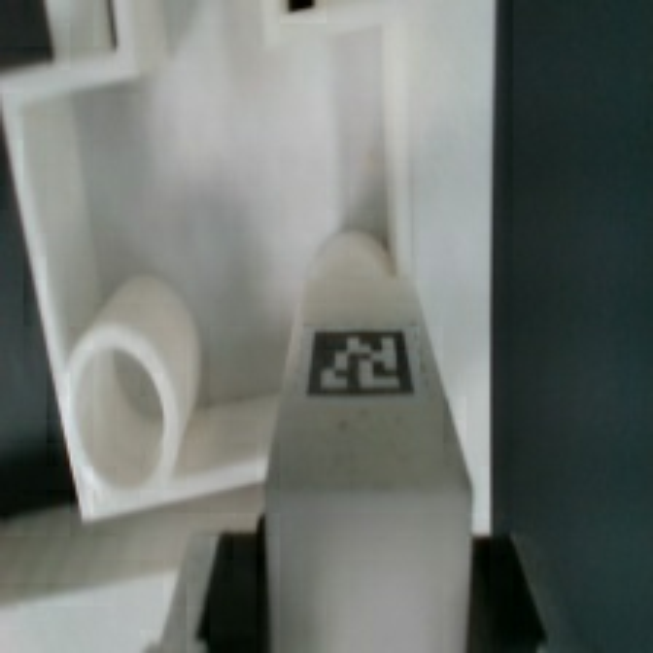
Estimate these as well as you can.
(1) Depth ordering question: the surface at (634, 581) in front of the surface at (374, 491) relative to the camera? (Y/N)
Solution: N
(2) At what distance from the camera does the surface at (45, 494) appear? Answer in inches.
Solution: Looks like 7 in.
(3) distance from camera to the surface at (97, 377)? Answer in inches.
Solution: Roughly 6 in.
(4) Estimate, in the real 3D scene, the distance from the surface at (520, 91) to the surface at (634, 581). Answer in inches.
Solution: Roughly 5 in.
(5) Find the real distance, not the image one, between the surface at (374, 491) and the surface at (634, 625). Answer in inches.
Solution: About 7 in.
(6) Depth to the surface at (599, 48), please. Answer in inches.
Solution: Roughly 6 in from the viewpoint.
